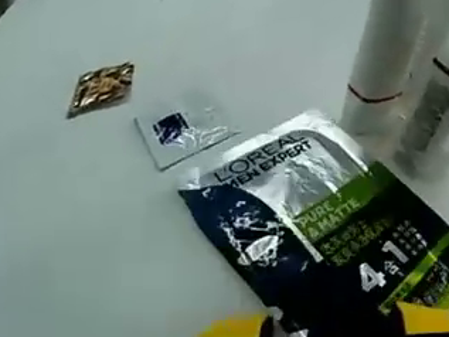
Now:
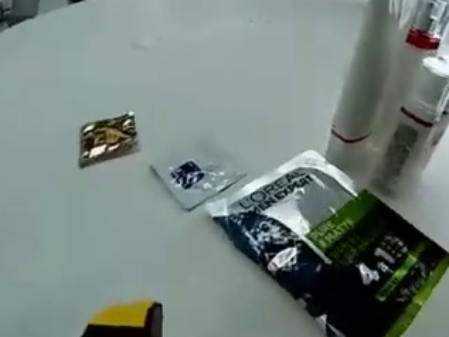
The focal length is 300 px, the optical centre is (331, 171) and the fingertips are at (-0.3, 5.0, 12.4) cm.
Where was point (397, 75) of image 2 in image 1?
[432, 22]
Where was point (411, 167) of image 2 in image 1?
[443, 142]
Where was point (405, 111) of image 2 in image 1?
[440, 64]
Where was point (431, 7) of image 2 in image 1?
out of view
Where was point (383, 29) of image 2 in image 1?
out of view
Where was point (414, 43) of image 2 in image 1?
out of view
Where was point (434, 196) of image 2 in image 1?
out of view
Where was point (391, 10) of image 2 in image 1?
out of view
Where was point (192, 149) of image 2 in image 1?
[183, 101]
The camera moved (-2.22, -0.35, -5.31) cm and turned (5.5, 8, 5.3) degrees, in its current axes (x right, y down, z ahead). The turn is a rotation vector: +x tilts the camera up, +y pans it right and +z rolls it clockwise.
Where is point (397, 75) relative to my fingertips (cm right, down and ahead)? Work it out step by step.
Match in image 1: (432, 22)
Lens distortion: too large to triangulate
Depth by eye ≈ 24.0 cm
Right of the camera ≈ 5.6 cm
Down from the camera ≈ -8.1 cm
Offset = (right, down, depth) − fingertips = (5.6, -8.1, 24.0) − (-0.3, 5.0, 12.4) = (5.9, -13.1, 11.6) cm
Between the fingers? no
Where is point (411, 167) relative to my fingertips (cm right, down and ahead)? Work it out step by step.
Match in image 1: (443, 142)
Lens distortion: too large to triangulate
Depth by eye ≈ 24.4 cm
Right of the camera ≈ 6.7 cm
Down from the camera ≈ -0.3 cm
Offset = (right, down, depth) − fingertips = (6.7, -0.3, 24.4) − (-0.3, 5.0, 12.4) = (7.0, -5.3, 12.0) cm
Between the fingers? no
